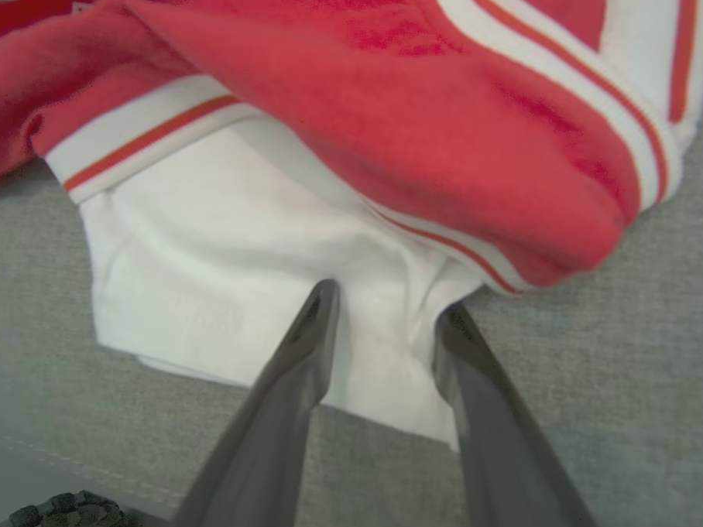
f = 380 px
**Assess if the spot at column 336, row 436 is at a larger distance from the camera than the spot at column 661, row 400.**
Yes

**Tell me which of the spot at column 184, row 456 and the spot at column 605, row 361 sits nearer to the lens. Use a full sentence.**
Of the spot at column 605, row 361 and the spot at column 184, row 456, the one nearer the lens is the spot at column 605, row 361.

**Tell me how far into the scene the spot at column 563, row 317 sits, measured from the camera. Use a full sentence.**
Measured from the camera, the spot at column 563, row 317 is 8.9 cm away.

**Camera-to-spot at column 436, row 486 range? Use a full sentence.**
Measured from the camera, the spot at column 436, row 486 is 9.5 cm away.

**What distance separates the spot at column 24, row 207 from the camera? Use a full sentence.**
The spot at column 24, row 207 is at a depth of 14.9 cm.

